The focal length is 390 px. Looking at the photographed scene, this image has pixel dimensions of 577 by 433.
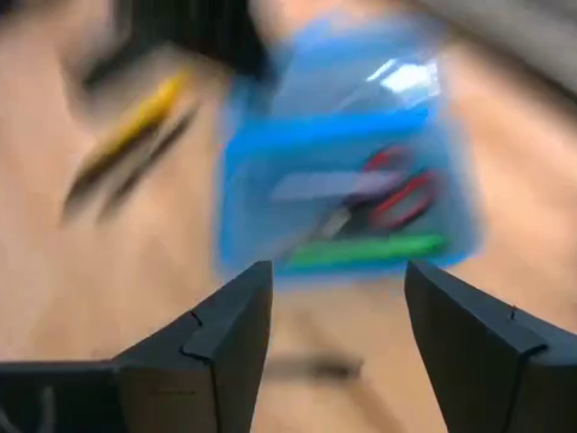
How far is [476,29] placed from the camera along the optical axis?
40.7 cm

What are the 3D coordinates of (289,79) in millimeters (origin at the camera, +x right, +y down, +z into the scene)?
(1, -151, 433)

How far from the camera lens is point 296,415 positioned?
0.307 m

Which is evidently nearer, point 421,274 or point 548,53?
point 421,274

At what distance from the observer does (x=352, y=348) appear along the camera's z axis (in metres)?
0.318

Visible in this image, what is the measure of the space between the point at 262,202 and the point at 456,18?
296 millimetres

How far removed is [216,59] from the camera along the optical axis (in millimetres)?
238

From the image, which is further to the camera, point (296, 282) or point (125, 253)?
point (125, 253)

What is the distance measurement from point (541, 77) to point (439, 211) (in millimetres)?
180

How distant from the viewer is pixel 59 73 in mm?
497

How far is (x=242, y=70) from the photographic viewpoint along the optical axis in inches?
9.73

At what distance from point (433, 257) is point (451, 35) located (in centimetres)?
25.8

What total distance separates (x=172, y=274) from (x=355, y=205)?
181 millimetres

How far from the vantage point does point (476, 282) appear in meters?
0.321

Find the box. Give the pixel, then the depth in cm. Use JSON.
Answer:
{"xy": [337, 156], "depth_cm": 38.3}

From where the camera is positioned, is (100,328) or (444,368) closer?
(444,368)

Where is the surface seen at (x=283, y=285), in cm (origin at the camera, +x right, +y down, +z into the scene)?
(-0.4, 6.1, 34.8)

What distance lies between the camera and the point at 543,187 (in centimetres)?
34.0
